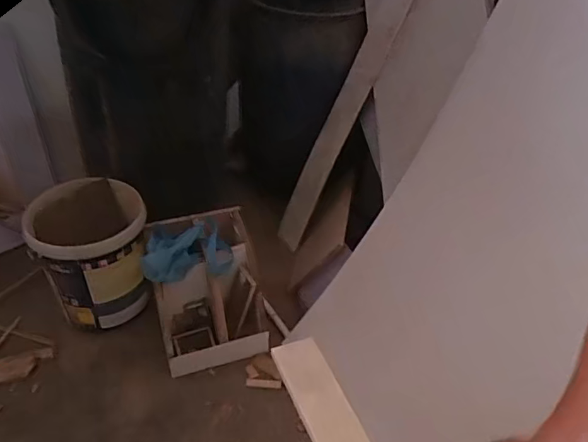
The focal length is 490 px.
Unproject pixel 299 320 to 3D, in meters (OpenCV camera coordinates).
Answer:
(0.018, 0.305, 1.489)

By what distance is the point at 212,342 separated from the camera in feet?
4.59

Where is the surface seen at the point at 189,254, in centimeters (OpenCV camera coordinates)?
(-27.7, 8.8, 129.0)

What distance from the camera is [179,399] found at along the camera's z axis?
1.33m

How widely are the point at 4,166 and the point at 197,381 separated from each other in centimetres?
98.9

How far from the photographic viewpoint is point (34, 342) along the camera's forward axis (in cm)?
135.6

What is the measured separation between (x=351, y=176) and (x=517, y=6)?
73.9cm

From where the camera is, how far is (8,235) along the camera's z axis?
1.53 metres

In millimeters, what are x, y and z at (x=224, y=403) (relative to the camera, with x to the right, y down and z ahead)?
(-192, 502, 1339)

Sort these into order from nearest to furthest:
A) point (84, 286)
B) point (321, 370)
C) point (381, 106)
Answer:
point (321, 370), point (84, 286), point (381, 106)

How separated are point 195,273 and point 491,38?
96.4 cm

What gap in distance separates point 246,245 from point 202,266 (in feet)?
0.45

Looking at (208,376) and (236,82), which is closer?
(208,376)

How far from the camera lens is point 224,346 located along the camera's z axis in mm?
1363

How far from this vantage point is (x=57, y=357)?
1338 millimetres

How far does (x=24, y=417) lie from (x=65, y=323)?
10.13 inches

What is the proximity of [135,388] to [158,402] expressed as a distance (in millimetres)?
76

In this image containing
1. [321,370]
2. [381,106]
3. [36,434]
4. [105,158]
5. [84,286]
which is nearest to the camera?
[321,370]

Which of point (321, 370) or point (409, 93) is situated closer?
point (321, 370)

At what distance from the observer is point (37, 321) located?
136.3 cm

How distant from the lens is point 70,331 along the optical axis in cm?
138.0

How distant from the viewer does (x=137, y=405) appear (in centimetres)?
130.5

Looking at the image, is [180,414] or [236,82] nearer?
[180,414]
